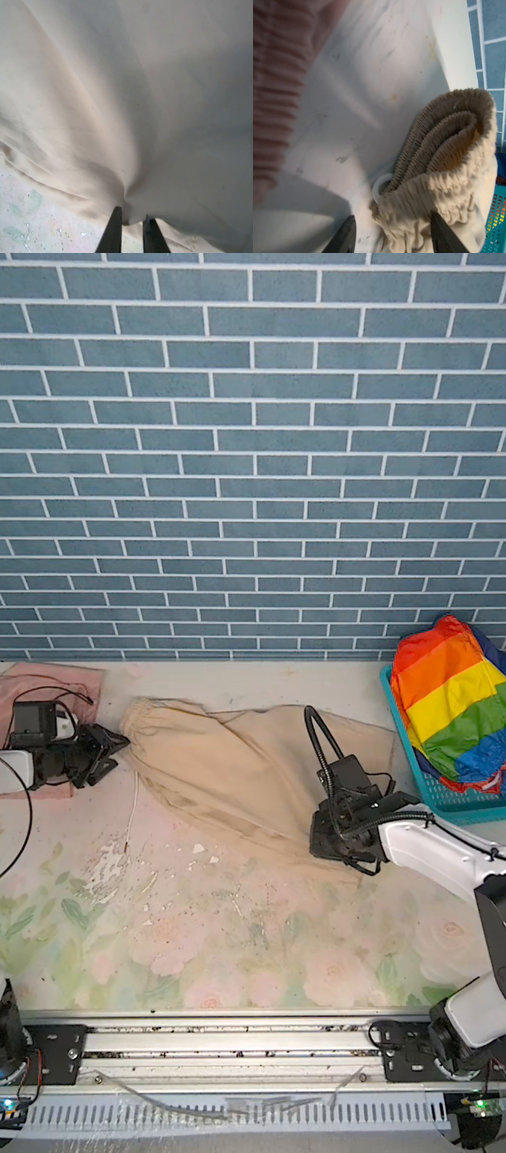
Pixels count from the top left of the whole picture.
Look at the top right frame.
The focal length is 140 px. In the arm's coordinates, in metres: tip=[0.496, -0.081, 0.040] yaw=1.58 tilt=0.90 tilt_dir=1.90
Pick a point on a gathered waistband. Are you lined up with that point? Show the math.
Gathered waistband: at (454, 136)
Spot straight below the gripper: (392, 219)
Gap right in the picture ≈ 0.048 m
Gap up in the picture ≈ 0.048 m
Picture right, in the arm's axes = (cos(yaw), sin(yaw)) = (cos(1.58), sin(1.58)) = (-0.009, 1.000)
Picture up, in the arm's axes = (-sin(yaw), cos(yaw)) = (-1.000, -0.009)
Move = gap right * picture right + gap up * picture up = 0.048 * (-0.009, 1.000) + 0.048 * (-1.000, -0.009) = (-0.048, 0.048) m
Target = tip + move = (0.496, -0.081) + (-0.048, 0.048) = (0.448, -0.033) m
Distance to move = sqrt((-0.048)^2 + 0.048^2) = 0.068 m
Lined up (within 0.02 m)? 0.068 >= 0.02, so no
